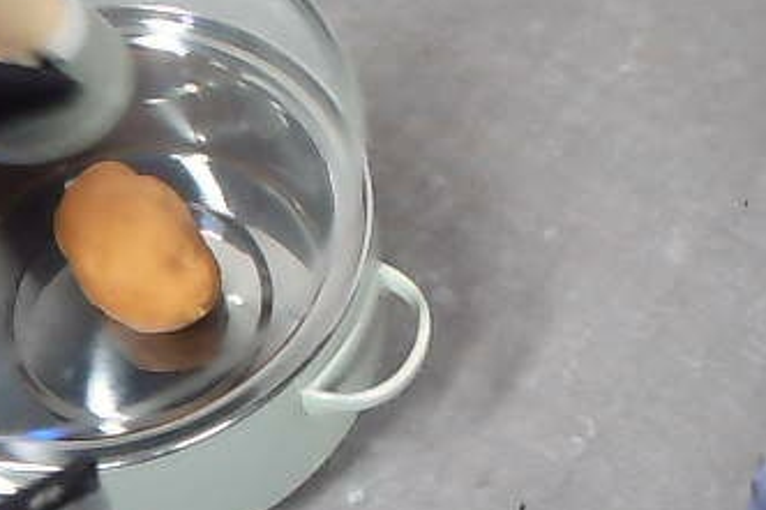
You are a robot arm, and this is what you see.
(1) Is the gripper more to the left than the pot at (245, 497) is? Write 1 for yes and 0 for no.
Solution: 0
(2) Relative to the claw's center line in the wrist camera, how far up or down is the pot in cm? Round it. Number only. Positive means down.
Solution: 19
(3) Is the pot beyond where the jaws end up after a 70 centimetres advance along their pointing direction? Write 1 for yes and 0 for no.
Solution: 0
(4) How close are the fingertips to the potato, distance-wise in cm? Round it. Number only.
Solution: 37
